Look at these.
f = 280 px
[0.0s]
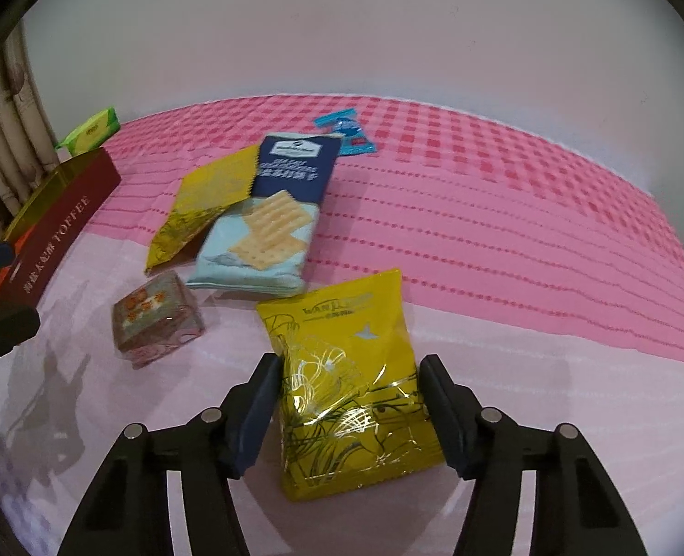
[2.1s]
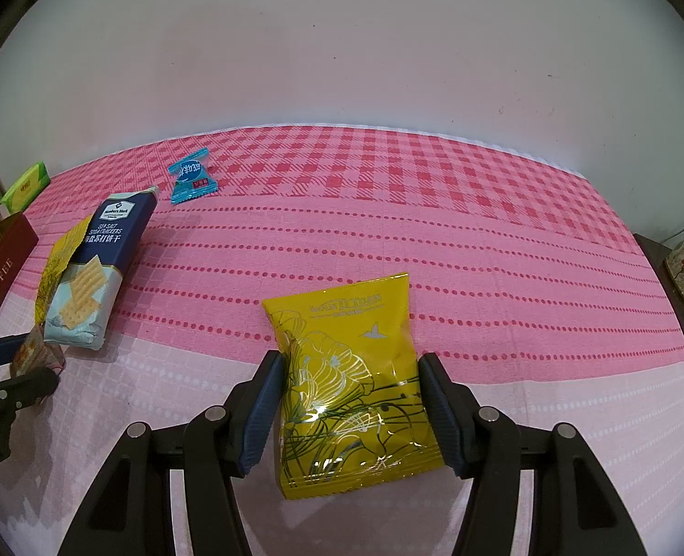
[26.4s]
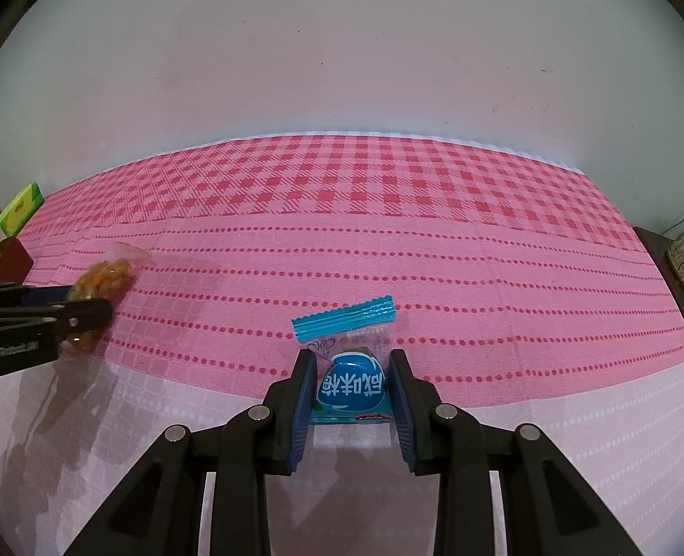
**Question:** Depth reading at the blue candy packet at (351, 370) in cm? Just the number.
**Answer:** 9.8

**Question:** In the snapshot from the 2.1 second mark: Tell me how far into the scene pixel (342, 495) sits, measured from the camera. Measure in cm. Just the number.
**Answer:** 8.7

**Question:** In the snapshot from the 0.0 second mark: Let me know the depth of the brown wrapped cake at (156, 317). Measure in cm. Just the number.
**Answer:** 11.7

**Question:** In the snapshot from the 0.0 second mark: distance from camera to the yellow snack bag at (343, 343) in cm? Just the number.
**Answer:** 11.0

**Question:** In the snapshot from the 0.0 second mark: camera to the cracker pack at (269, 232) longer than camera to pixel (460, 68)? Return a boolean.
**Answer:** False

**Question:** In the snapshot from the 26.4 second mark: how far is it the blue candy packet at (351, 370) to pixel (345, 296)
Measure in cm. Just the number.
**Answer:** 6.0

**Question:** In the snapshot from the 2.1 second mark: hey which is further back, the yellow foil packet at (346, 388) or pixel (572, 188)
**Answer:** pixel (572, 188)

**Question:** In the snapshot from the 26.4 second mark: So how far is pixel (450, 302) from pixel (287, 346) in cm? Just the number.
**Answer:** 9.0

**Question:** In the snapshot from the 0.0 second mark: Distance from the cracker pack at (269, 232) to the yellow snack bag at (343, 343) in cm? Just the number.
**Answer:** 6.3

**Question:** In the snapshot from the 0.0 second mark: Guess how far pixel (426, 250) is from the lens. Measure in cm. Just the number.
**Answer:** 16.4

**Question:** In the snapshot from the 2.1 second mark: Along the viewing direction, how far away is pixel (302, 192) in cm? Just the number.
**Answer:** 21.6

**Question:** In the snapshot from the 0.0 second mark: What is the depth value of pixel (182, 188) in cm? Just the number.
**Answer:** 15.6

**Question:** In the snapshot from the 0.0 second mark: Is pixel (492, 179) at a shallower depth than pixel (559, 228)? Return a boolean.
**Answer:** False

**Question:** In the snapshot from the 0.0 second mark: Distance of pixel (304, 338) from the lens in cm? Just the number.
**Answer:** 11.3

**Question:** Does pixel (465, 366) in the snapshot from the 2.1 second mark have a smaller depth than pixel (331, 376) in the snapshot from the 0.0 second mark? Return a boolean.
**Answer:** False

